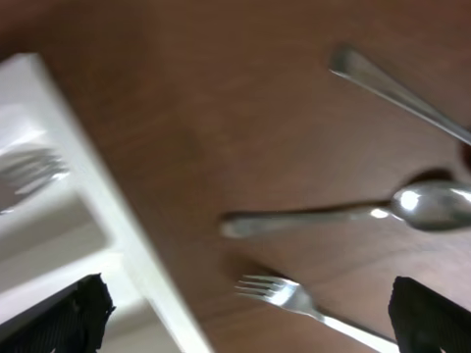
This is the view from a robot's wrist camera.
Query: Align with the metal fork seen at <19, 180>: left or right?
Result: left
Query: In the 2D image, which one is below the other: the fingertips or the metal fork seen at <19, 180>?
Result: the fingertips
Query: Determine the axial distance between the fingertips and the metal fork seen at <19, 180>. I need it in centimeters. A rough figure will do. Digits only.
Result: 13
